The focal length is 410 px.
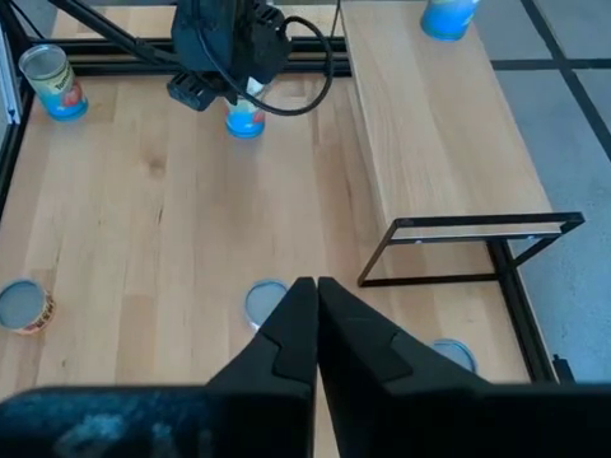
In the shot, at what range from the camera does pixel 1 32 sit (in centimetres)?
59.5

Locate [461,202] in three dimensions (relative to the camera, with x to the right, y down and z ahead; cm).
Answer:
(17.6, -3.0, 48.5)

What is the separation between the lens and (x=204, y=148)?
2.164 ft

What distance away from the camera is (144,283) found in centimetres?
54.7

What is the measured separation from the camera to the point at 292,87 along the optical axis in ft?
2.435

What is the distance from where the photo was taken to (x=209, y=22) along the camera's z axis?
1.224 feet

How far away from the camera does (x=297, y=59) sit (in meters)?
0.759

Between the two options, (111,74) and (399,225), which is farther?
(111,74)

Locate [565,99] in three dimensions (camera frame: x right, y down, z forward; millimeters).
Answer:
(1189, -594, 1977)

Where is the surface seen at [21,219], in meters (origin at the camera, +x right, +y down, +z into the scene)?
(-0.419, -0.014, 0.565)

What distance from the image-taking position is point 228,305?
54.7 cm

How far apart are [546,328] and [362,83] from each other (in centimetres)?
129.7

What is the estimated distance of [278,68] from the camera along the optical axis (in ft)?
1.587

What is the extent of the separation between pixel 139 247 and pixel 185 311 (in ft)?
0.386

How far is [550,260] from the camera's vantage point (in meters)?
1.594

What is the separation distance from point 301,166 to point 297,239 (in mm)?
132

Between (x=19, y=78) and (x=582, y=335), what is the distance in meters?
1.759

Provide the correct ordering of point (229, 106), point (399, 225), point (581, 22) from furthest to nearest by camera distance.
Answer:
1. point (581, 22)
2. point (229, 106)
3. point (399, 225)

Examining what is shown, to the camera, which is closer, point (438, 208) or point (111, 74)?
point (438, 208)

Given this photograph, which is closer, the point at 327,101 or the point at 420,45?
the point at 420,45

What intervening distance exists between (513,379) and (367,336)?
56.9 centimetres

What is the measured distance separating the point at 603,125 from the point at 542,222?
1.884 meters

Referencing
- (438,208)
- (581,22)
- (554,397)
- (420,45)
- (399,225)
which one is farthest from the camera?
(581,22)
